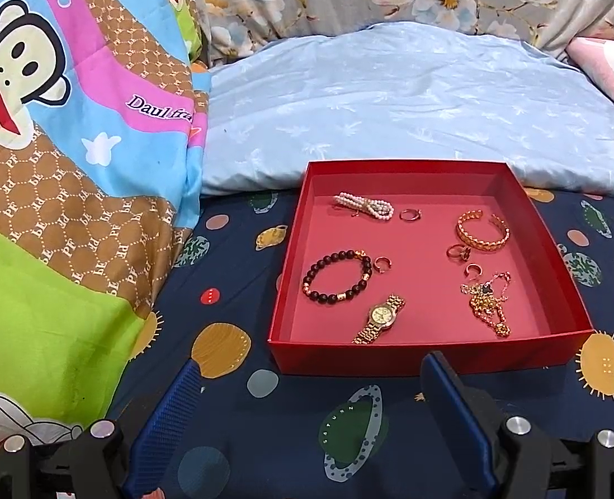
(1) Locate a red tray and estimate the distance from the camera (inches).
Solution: column 392, row 359, 9 in
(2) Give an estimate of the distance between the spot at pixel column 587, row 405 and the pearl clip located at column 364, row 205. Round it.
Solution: Best guess: 12 in.
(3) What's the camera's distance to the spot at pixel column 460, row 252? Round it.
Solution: The camera is 13 in from the spot at pixel column 460, row 252.
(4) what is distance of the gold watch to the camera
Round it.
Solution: The depth is 11 in.
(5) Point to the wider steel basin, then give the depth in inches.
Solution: I don't see any wider steel basin in this image.
